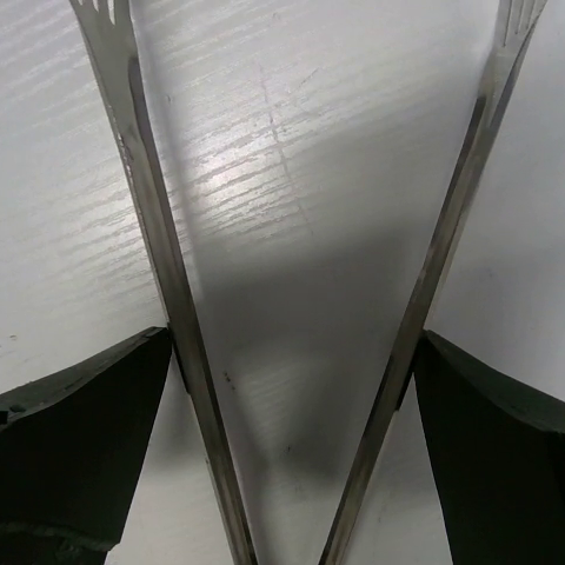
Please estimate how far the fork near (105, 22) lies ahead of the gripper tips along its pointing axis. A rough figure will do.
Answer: 6 cm
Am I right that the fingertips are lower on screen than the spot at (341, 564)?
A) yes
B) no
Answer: B
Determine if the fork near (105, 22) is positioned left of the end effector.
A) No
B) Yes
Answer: B
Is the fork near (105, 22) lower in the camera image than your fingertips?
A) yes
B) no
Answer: B
